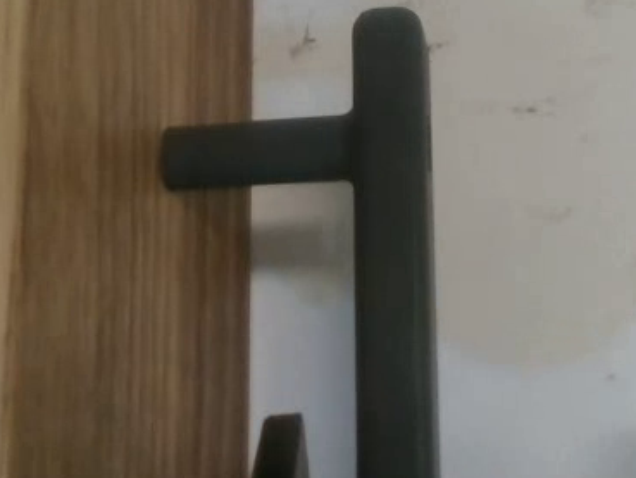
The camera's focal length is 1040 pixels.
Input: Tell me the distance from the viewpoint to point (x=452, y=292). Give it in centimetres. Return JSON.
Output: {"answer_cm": 26.3}
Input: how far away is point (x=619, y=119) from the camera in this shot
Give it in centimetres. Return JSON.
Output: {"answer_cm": 26.1}
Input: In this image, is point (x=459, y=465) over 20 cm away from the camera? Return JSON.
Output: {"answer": true}
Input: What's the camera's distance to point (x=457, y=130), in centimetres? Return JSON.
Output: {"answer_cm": 27.2}
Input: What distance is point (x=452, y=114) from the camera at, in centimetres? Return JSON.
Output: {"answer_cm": 27.3}
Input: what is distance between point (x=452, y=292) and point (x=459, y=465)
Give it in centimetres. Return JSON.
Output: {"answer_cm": 4.3}
